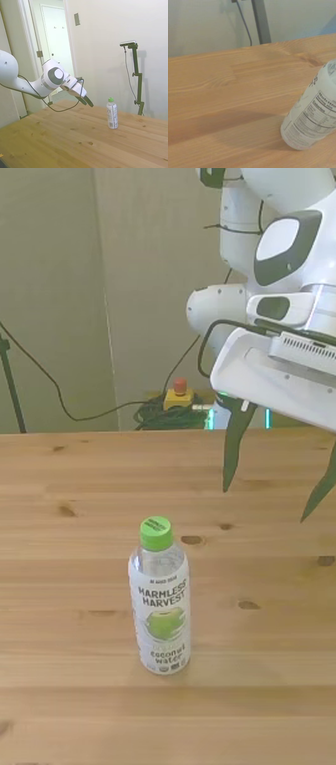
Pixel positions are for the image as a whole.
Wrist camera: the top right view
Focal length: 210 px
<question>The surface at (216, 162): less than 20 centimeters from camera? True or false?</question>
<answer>False.</answer>
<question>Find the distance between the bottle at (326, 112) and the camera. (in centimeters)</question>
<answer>24.4 centimeters from the camera.</answer>
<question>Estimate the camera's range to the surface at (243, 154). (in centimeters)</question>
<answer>About 31.2 centimeters from the camera.</answer>
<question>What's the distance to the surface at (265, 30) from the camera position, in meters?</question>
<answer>It's 0.510 meters away.</answer>
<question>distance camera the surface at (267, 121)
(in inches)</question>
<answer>The camera is 13.8 inches from the surface at (267, 121).</answer>
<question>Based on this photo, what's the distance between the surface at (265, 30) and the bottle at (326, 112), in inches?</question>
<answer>Roughly 12.4 inches in a straight line.</answer>
